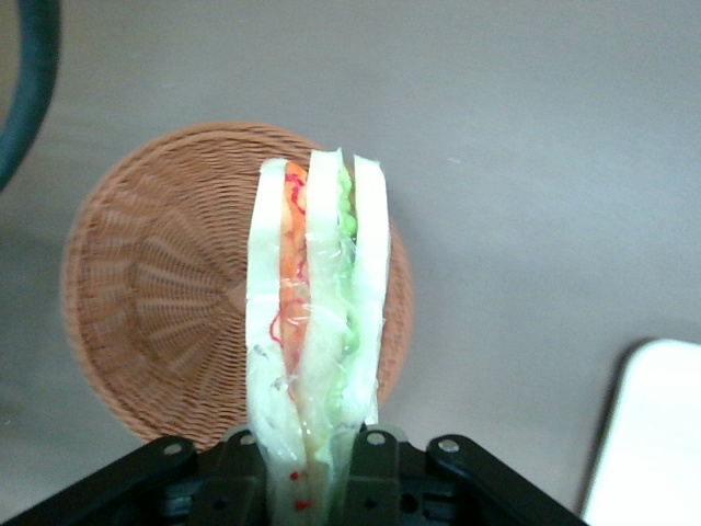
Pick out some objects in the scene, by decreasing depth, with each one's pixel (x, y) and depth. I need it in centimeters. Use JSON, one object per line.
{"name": "white rectangular object", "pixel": [647, 470], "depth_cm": 39.5}
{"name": "brown wicker basket", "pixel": [153, 275], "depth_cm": 39.2}

